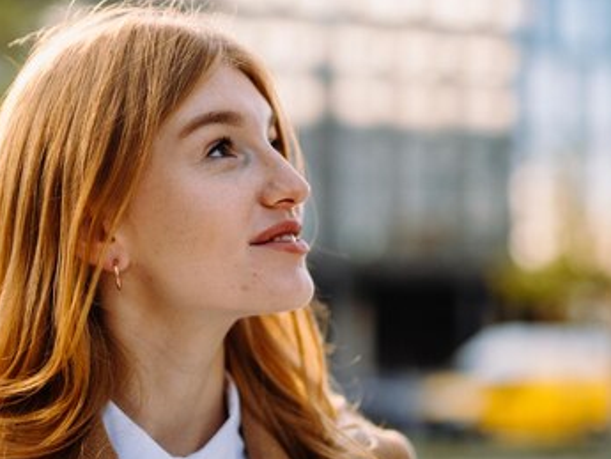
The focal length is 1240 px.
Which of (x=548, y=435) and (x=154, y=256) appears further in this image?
(x=548, y=435)

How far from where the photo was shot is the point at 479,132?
167 ft

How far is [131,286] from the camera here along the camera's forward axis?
7.66 feet

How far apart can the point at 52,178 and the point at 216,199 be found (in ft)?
0.96

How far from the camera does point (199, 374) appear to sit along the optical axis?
2369mm

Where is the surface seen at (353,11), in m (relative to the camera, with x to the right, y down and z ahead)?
(1.86, -8.53, 48.83)

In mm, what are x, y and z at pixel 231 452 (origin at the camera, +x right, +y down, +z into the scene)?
(-140, 420, 2321)

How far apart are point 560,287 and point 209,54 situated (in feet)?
127

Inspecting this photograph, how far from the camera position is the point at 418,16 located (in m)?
50.1

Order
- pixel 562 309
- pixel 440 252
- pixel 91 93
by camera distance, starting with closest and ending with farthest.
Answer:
pixel 91 93, pixel 562 309, pixel 440 252

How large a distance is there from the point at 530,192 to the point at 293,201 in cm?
4911

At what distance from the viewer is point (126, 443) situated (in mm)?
2226

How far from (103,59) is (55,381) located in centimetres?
59

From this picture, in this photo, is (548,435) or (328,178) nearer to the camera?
(548,435)

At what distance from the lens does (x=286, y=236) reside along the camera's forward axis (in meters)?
2.26

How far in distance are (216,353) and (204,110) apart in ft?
1.61

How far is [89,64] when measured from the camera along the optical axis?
219cm

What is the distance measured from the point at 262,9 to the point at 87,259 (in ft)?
150

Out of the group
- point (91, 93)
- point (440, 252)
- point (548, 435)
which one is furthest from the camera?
point (440, 252)

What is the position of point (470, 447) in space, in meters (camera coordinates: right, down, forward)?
(3.11, 4.12, 23.50)

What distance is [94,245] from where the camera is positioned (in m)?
2.26

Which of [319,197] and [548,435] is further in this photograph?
[319,197]

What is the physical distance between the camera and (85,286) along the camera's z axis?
2.27 meters
